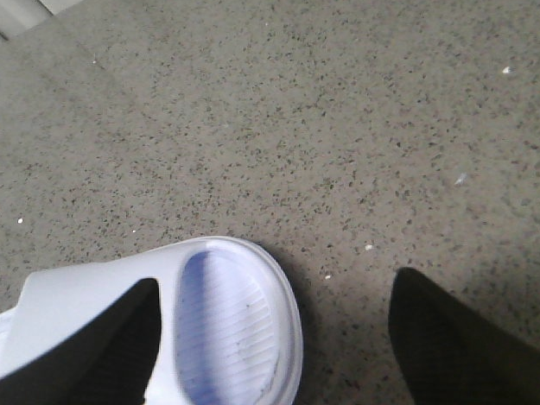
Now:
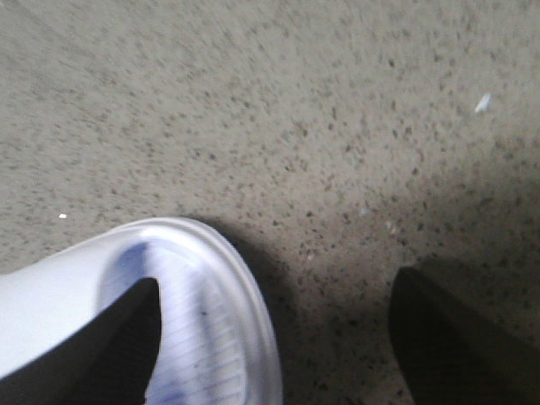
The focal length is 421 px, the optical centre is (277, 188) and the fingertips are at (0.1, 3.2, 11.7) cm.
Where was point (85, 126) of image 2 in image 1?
[159, 164]
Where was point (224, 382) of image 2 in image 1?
[259, 353]
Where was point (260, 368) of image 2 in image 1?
[289, 341]
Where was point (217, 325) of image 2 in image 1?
[257, 313]
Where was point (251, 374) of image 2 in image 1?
[282, 345]
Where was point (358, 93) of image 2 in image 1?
[373, 163]
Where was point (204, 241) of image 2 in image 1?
[255, 253]
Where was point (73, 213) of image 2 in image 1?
[143, 230]
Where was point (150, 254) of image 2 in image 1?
[210, 261]
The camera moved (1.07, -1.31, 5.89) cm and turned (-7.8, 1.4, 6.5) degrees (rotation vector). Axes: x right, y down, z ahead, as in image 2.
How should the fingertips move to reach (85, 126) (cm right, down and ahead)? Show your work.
Match in image 1: (159, 164)
Lens distortion: small
Corrected for the turn = (159, 164) rotated by (7.8, -1.4, -6.5) degrees = (141, 120)
Parallax in x = 141 − 85 = 56 px
Pixels from centre = 141 − 277 = -136 px
Depth = (focal length × move right − pixels from centre × move ahead) / parallax = (421 × 1.07 − (-136) × 5.89) / 56 = (450.47 − (-801.04)) / 56 = 1251.51 / 56 = 22.3 cm
Right of the camera = (x − centre x) × depth / focal length = (85 − 277) × 22.3 / 421 = -10.2 cm
Down from the camera = (y − centre y) × depth / focal length = (126 − 188) × 22.3 / 421 = -3.3 cm
Offset = (right, down, depth) − fingertips = (-10.2, -3.3, 22.3) − (0.1, 3.2, 11.7) = (-10.3, -6.5, 10.6) cm
Between the fingers? no
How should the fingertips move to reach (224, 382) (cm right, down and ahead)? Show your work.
Match in image 1: (259, 353)
Lens distortion: small
Corrected for the turn = (259, 353) rotated by (7.8, -1.4, -6.5) degrees = (265, 292)
Parallax in y = 292 − 382 = -90 px
Pixels from centre = 292 − 188 = 104 px
Depth = (focal length × move down − pixels from centre × move ahead) / parallax = (421 × (-1.31) − 104 × 5.89) / (-90) = (-551.51 − 612.56) / (-90) = -1164.07 / (-90) = 12.9 cm
Right of the camera = (x − centre x) × depth / focal length = (224 − 277) × 12.9 / 421 = -1.6 cm
Down from the camera = (y − centre y) × depth / focal length = (382 − 188) × 12.9 / 421 = 5.9 cm
Offset = (right, down, depth) − fingertips = (-1.6, 5.9, 12.9) − (0.1, 3.2, 11.7) = (-1.7, 2.7, 1.2) cm
Between the fingers? no
